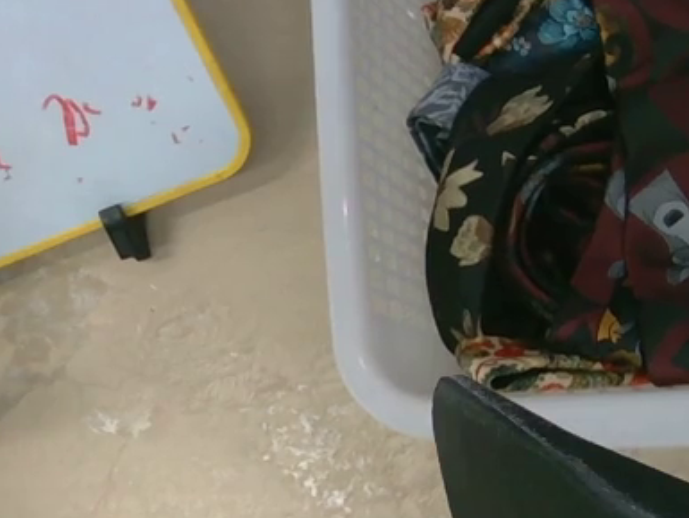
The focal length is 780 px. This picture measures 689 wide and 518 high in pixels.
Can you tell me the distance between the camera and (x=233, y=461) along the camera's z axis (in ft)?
1.321

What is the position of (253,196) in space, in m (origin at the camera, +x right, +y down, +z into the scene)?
(-0.053, -0.035, 0.438)

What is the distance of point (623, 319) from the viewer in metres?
0.296

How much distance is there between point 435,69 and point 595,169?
117mm

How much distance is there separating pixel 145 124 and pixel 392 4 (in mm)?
134

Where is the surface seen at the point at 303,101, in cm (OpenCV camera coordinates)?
(-2.5, -8.8, 44.4)

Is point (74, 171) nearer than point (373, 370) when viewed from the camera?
No

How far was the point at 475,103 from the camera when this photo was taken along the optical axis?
0.356 m

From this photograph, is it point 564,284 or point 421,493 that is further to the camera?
point 421,493

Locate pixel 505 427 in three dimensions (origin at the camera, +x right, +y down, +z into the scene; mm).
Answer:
(23, 25, 120)

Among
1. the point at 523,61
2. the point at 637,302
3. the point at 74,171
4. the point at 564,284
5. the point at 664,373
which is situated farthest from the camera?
the point at 74,171

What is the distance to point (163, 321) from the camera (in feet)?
1.425

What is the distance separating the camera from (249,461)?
1.315 ft

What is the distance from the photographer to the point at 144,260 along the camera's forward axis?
1.469 ft

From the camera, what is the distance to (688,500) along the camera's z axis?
93 millimetres

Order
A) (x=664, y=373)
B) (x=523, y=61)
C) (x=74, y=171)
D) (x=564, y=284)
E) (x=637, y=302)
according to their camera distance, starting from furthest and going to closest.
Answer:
1. (x=74, y=171)
2. (x=523, y=61)
3. (x=564, y=284)
4. (x=637, y=302)
5. (x=664, y=373)

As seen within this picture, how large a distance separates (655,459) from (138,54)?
11.78 inches

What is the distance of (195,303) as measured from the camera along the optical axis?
1.418 feet

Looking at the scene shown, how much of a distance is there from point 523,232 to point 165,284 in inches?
8.33

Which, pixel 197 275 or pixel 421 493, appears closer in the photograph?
pixel 421 493

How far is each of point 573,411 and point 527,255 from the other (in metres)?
0.073

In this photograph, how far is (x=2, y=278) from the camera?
474mm

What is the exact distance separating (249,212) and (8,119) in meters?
0.139
